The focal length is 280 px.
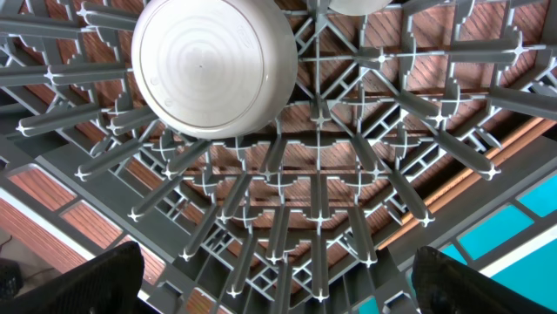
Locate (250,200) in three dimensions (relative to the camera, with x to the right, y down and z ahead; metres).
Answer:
(-0.032, 0.046, 0.308)

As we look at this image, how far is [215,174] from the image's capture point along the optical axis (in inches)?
11.50

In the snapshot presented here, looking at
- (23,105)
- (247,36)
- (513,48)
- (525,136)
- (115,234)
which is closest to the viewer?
(247,36)

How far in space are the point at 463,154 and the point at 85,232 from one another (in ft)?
1.368

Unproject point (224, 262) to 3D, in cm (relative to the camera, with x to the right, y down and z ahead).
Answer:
(-6.4, 12.2, 32.9)

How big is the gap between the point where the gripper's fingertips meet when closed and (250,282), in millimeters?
261

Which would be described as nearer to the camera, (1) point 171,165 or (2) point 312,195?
(1) point 171,165

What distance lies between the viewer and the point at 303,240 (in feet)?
1.007

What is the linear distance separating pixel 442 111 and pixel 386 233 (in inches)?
5.19

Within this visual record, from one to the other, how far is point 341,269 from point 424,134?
0.553 ft

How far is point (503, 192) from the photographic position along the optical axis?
0.224 meters

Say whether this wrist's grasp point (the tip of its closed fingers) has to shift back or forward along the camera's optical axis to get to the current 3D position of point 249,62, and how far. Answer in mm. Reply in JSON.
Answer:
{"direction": "forward", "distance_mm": 78}

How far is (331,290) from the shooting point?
0.318m

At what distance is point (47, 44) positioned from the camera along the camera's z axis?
0.867 feet

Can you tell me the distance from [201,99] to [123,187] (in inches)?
7.06

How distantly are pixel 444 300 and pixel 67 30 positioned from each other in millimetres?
332

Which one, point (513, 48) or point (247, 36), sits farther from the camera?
point (513, 48)

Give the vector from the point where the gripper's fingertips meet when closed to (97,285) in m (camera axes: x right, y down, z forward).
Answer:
(-0.046, -0.001, -0.023)

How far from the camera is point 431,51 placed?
231mm

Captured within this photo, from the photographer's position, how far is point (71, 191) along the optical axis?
0.862 feet

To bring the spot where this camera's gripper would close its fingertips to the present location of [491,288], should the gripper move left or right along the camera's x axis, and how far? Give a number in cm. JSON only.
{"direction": "right", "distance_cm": 5.1}

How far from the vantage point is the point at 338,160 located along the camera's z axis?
280mm

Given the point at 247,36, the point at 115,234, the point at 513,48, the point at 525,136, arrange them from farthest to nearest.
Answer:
the point at 115,234 > the point at 525,136 > the point at 513,48 > the point at 247,36

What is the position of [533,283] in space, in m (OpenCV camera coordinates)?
(0.284, 0.140, 0.313)

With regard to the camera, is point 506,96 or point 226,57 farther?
point 506,96

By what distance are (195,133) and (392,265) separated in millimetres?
213

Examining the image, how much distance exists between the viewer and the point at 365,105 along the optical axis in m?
0.246
